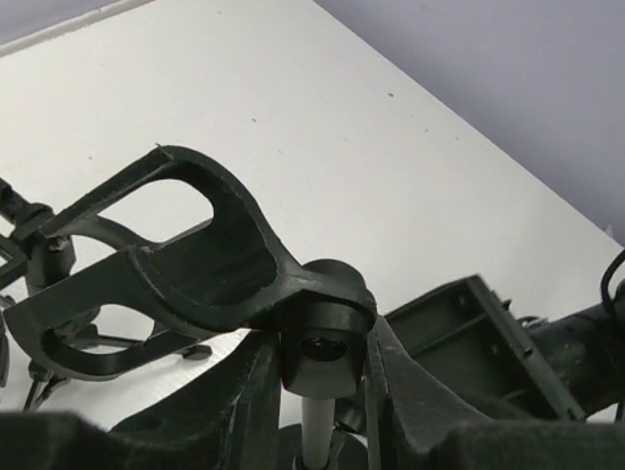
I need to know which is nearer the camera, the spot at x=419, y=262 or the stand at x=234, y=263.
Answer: The stand at x=234, y=263 is the nearer one.
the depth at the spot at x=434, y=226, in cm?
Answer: Depth: 58.9 centimeters.
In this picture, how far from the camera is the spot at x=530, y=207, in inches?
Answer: I'd estimate 26.5 inches.
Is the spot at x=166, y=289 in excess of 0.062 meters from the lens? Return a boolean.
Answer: true
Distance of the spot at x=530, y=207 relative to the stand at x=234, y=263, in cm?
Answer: Around 63.9 centimeters.
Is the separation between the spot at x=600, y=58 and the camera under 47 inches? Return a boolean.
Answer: true
